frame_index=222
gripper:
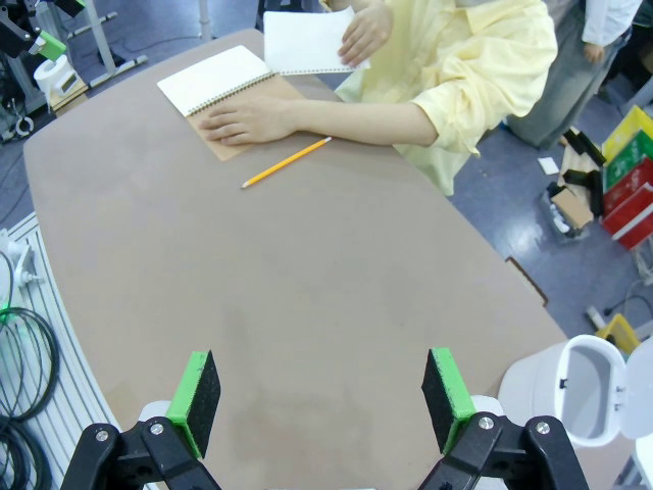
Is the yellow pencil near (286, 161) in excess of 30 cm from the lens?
Yes.

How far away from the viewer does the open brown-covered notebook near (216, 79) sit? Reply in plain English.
66.2 cm or so.

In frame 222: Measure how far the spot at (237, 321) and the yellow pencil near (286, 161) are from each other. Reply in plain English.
I'd say 26.6 cm.

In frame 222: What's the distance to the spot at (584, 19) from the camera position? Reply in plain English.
It's 102.1 cm away.

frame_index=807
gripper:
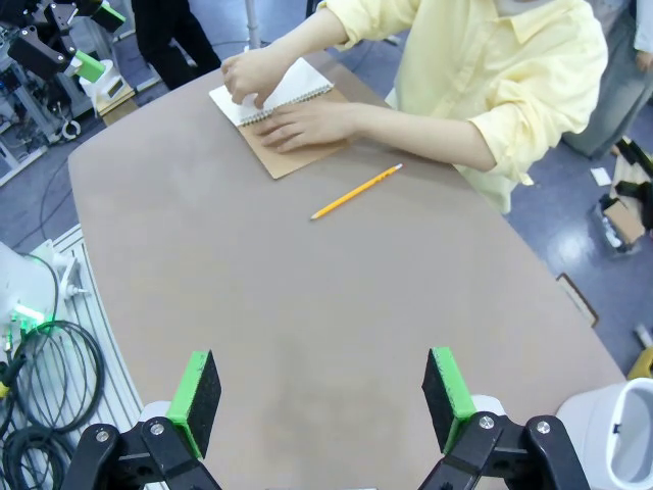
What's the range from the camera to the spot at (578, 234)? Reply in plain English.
It's roughly 153.0 cm from the lens.

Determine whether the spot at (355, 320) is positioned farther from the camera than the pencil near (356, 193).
No.

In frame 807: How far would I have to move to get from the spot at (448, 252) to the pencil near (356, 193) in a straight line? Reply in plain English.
Roughly 16.3 cm in a straight line.

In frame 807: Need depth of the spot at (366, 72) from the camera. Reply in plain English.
I'd say 201.2 cm.

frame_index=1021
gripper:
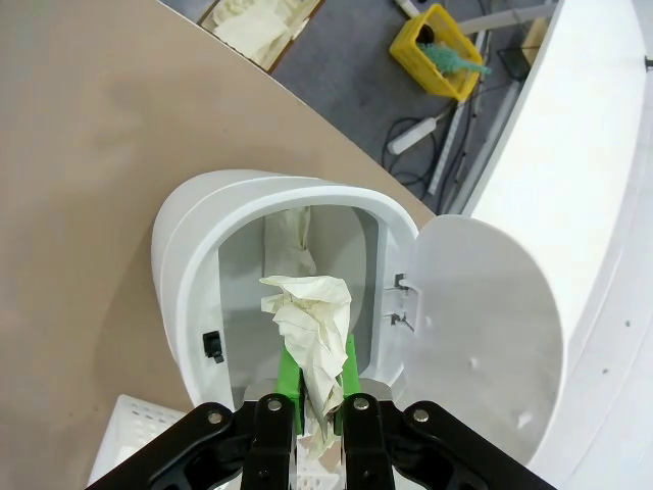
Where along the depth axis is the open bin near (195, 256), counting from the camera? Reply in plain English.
13.4 cm from the camera.

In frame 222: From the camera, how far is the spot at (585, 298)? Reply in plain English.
154.5 cm from the camera.

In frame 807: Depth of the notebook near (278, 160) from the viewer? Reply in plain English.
The notebook near (278, 160) sits about 59.2 cm away.

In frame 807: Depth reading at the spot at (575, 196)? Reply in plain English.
It's roughly 162.4 cm from the lens.

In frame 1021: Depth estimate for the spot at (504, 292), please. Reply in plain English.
Looks like 12.6 cm.

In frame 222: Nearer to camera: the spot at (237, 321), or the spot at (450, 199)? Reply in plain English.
Closer: the spot at (237, 321)

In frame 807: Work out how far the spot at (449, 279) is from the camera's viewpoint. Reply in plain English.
It's about 49.9 cm away.

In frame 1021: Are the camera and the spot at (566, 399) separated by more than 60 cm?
Yes.

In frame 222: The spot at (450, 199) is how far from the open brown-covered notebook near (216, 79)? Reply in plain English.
They're about 131.8 cm apart.

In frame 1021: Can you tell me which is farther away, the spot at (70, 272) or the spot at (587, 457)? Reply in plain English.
The spot at (587, 457).

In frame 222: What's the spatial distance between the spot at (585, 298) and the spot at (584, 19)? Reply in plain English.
Looks like 132.0 cm.

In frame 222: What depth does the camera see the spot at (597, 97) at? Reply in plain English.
Somewhere near 247.2 cm.

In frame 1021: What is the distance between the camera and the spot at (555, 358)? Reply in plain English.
Depth: 10.0 cm.

